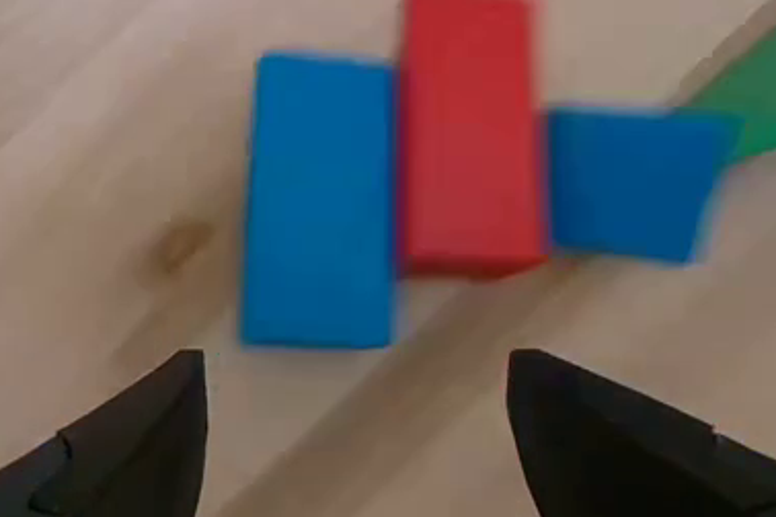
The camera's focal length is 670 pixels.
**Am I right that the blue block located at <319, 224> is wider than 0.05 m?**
Nope

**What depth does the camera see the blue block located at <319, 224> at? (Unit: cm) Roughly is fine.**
13 cm, roughly.

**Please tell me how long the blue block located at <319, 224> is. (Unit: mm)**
It comes to about 55 mm.

